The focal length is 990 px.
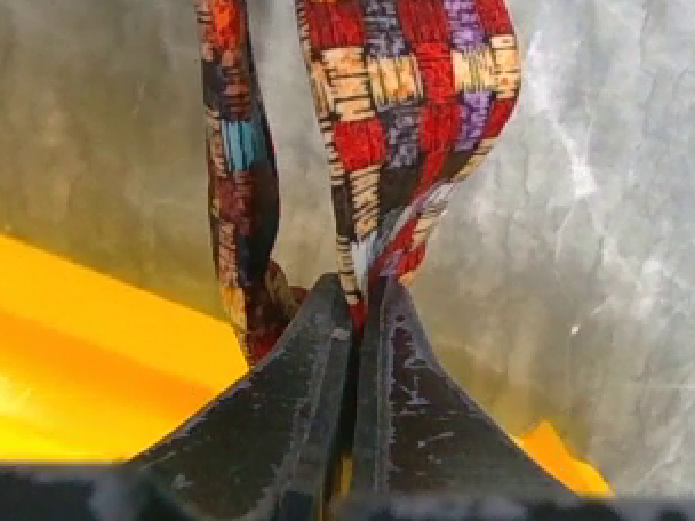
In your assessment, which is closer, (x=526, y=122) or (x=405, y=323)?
(x=405, y=323)

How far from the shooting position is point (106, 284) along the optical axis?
7.64 inches

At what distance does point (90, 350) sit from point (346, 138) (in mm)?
71

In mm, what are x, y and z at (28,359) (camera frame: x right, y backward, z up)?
(-47, -152, -14)

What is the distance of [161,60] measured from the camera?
0.185 metres

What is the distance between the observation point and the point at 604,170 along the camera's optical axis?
0.222 metres

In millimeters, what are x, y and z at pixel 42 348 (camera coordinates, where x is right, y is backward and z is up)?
(-47, -157, -13)

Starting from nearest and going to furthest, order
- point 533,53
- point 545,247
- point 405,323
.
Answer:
1. point 405,323
2. point 533,53
3. point 545,247

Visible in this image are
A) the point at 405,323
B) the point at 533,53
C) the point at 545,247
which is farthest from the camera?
the point at 545,247

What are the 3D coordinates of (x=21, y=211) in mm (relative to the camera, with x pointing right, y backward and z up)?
(-62, -194, 10)

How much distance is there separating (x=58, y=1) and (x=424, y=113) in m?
0.084

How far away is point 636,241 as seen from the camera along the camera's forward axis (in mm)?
235

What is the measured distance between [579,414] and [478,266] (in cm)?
5.9

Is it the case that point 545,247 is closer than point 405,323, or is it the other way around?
point 405,323

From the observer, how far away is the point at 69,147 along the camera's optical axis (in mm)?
190

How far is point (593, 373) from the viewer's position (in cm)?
25.3

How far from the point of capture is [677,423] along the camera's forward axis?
0.892 ft

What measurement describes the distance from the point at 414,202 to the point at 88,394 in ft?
0.202

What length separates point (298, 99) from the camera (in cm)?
19.5

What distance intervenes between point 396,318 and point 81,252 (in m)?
0.101

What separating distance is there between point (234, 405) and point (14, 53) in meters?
0.109

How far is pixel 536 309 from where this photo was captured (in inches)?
9.36
